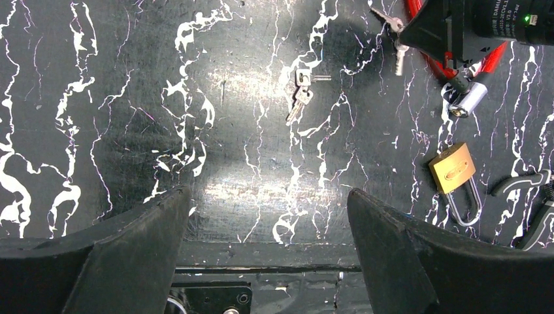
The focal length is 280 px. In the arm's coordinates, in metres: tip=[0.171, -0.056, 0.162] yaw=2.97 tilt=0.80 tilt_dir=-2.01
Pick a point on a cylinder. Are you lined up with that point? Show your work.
Cylinder: at (508, 19)
Going straight down, the gripper lands at: (230, 161)
Gap right in the image ≈ 0.181 m
Gap up in the image ≈ 0.111 m
Image right, in the arm's axes = (cos(yaw), sin(yaw)) = (cos(2.97), sin(2.97)) = (-0.985, 0.171)
Image up, in the arm's axes = (-sin(yaw), cos(yaw)) = (-0.171, -0.985)
Move = gap right * image right + gap up * image up = 0.181 * (-0.985, 0.171) + 0.111 * (-0.171, -0.985) = (-0.197, -0.078) m
Target = tip + move = (0.171, -0.056) + (-0.197, -0.078) = (-0.026, -0.134) m
Length of the move = sqrt((-0.197)^2 + (-0.078)^2) = 0.212 m
Lined up (within 0.02 m)? 0.212 >= 0.02, so no
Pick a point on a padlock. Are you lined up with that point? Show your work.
Padlock: at (453, 167)
Going straight down, the gripper lands at: (230, 161)
Gap right in the image ≈ 0.278 m
Gap up in the image ≈ -0.014 m
Image right, in the arm's axes = (cos(yaw), sin(yaw)) = (cos(2.97), sin(2.97)) = (-0.985, 0.171)
Image up, in the arm's axes = (-sin(yaw), cos(yaw)) = (-0.171, -0.985)
Move = gap right * image right + gap up * image up = 0.278 * (-0.985, 0.171) + (-0.014) * (-0.171, -0.985) = (-0.271, 0.061) m
Target = tip + move = (0.171, -0.056) + (-0.271, 0.061) = (-0.100, 0.005) m
Length of the move = sqrt((-0.271)^2 + 0.061^2) = 0.278 m
Lined up (within 0.02 m)? 0.278 >= 0.02, so no
